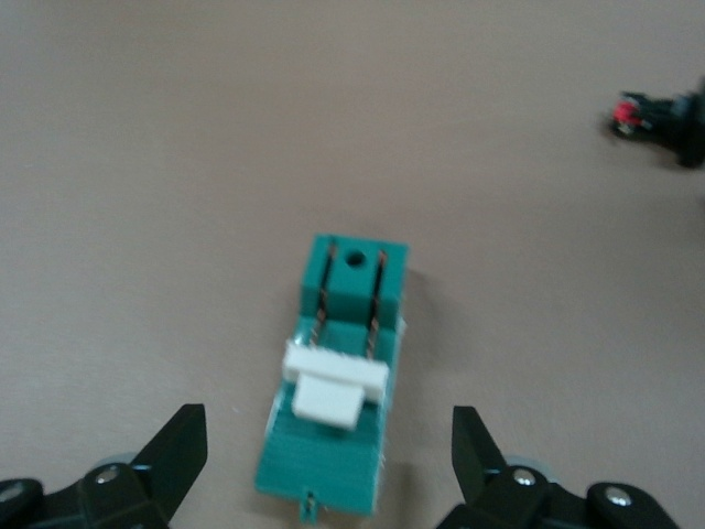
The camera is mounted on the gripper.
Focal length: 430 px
Say the depth of the load switch @ <336, 386>. Answer in cm. 15.4 cm.
Say whether I should move up or down, in my camera's view, to point at the load switch @ <336, 386>. Up.
In which direction and by how much should the end effector translate sideways to align with the load switch @ <336, 386> in cm? 0.3 cm right.
